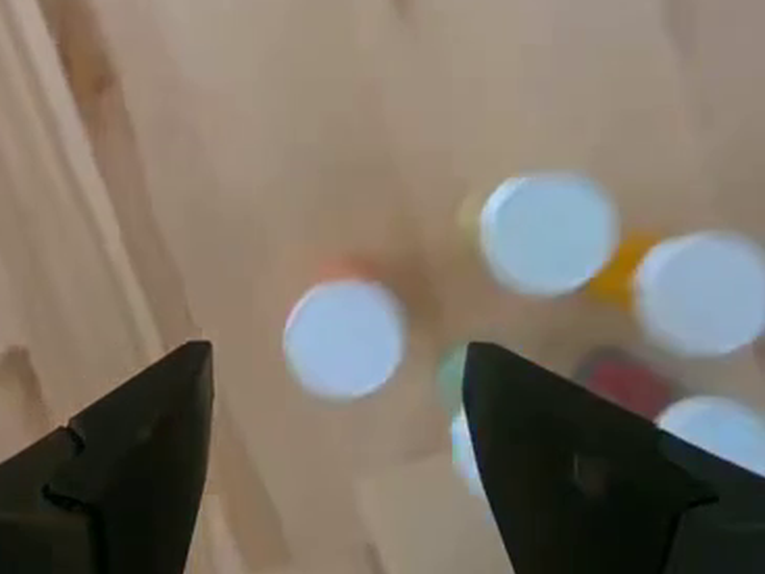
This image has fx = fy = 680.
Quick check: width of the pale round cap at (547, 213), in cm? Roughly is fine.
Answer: 3
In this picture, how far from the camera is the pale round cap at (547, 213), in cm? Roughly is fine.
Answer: 15
